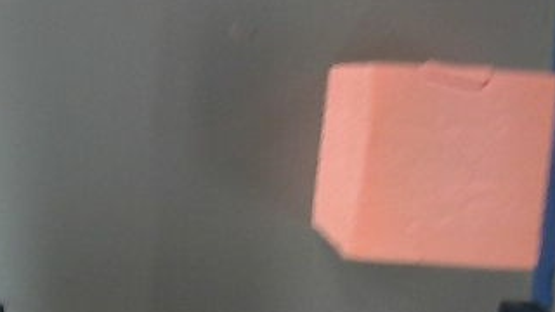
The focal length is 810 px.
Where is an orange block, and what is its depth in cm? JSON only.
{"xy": [432, 148], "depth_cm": 25.1}
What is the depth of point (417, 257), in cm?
25.2
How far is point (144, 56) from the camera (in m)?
0.305
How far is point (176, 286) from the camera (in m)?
0.311
